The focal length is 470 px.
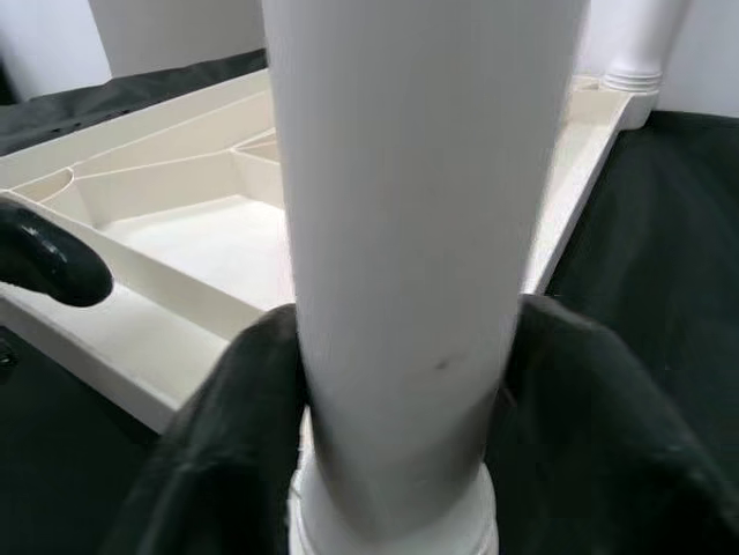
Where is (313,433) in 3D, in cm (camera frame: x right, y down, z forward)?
(-1.0, 2.8, 8.0)

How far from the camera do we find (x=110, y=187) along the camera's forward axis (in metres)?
0.264

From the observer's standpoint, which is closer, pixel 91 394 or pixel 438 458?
pixel 438 458

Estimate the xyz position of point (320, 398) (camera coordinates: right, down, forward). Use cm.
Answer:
(-0.8, 2.0, 7.3)

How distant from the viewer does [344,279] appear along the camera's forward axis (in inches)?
2.38

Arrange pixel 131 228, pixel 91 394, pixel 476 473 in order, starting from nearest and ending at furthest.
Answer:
pixel 476 473 → pixel 91 394 → pixel 131 228

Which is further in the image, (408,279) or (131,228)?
(131,228)

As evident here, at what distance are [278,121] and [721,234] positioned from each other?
334 millimetres

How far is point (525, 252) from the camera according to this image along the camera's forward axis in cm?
6.2

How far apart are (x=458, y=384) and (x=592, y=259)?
0.241 meters

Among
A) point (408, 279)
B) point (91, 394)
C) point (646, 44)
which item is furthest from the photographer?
point (646, 44)

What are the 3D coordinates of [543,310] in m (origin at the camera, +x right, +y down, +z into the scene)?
(0.027, 0.006, 0.074)

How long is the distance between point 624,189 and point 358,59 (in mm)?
362

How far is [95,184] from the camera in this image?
259 millimetres

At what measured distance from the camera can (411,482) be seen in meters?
0.076

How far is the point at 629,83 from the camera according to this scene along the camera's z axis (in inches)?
17.20

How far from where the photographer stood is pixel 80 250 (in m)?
0.135

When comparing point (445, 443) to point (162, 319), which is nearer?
point (445, 443)

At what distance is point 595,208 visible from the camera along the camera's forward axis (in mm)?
326

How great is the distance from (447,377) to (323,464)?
0.103 feet

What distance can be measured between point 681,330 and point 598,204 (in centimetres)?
12.9

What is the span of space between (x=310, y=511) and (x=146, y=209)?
0.240m

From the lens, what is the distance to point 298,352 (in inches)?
2.88
